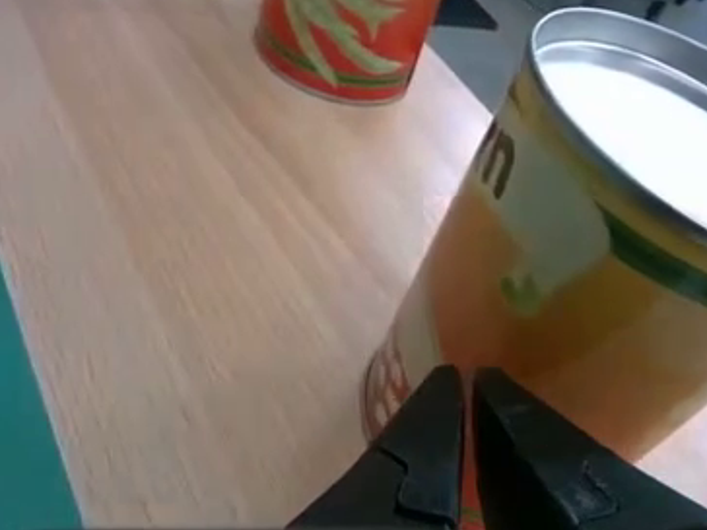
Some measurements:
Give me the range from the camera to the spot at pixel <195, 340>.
6.4 in.
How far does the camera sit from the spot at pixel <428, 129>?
10.0 in.
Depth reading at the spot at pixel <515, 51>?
109.6 in.
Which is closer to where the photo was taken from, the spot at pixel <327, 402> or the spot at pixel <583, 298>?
The spot at pixel <583, 298>.
